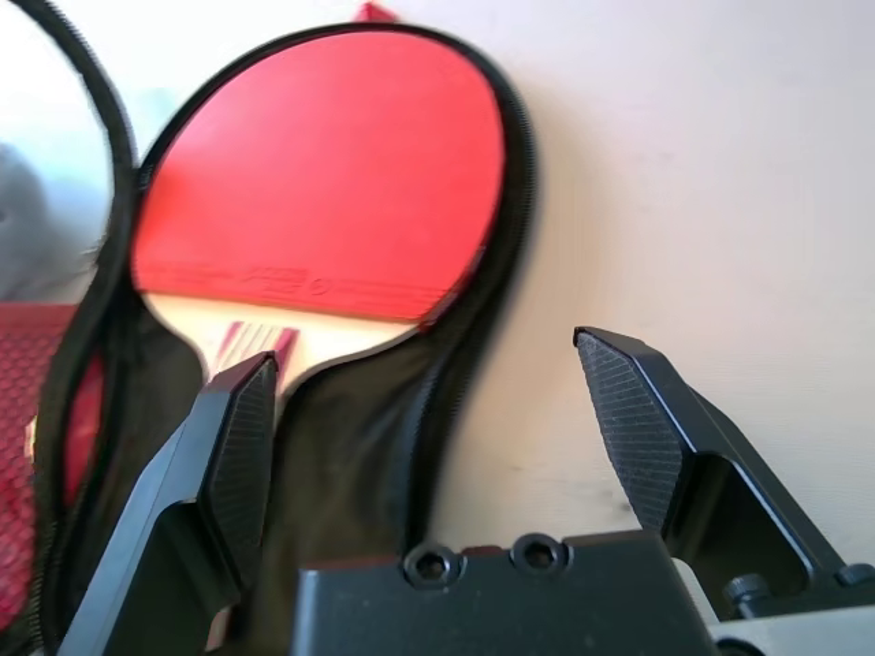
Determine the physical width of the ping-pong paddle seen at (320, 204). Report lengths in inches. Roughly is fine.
6 in
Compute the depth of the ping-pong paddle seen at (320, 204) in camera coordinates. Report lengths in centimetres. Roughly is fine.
Looks like 20 cm.
